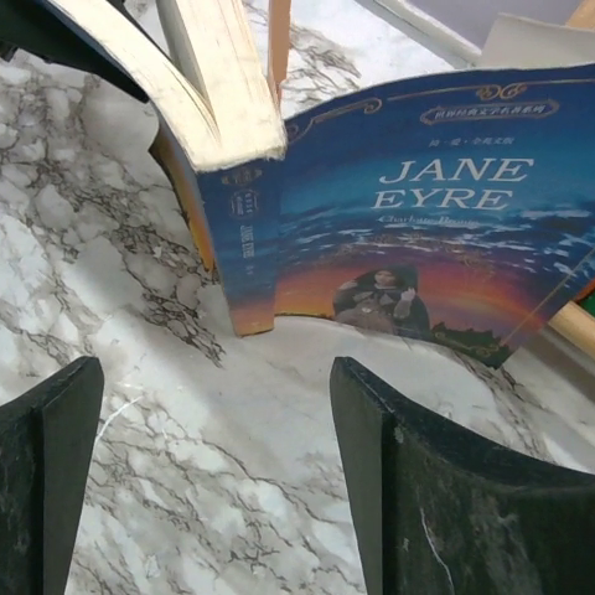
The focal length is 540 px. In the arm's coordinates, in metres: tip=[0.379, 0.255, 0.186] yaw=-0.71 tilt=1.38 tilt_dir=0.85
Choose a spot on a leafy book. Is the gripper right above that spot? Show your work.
Leafy book: pixel (414, 213)
Where the gripper would land: (212, 481)
Offset right in the picture ~ 0.075 m
Offset up in the picture ~ 0.068 m
Picture right, in the arm's axes = (cos(yaw), sin(yaw)) = (cos(-0.71), sin(-0.71)) = (0.758, -0.652)
Picture up, in the arm's axes = (-sin(yaw), cos(yaw)) = (0.652, 0.758)
Move = offset right * picture right + offset up * picture up = 0.075 * (0.758, -0.652) + 0.068 * (0.652, 0.758) = (0.101, 0.003) m
Target = tip + move = (0.379, 0.255) + (0.101, 0.003) = (0.480, 0.258) m
Distance to move = sqrt(0.101**2 + 0.003**2) = 0.101 m
Lined up (within 0.02 m)? 0.101 >= 0.02, so no
